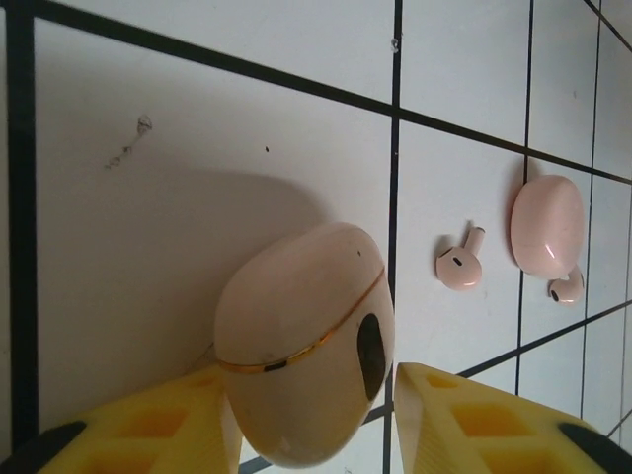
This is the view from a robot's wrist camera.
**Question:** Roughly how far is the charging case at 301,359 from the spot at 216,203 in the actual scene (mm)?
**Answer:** approx 42 mm

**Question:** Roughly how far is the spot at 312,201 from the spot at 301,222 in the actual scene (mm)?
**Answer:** approx 7 mm

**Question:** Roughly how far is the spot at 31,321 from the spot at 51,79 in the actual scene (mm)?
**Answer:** approx 44 mm

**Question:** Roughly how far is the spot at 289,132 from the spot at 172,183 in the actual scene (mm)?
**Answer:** approx 34 mm

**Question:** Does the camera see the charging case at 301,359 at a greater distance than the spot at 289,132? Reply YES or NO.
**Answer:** NO

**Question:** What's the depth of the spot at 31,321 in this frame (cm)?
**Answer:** Its depth is about 6.9 cm.

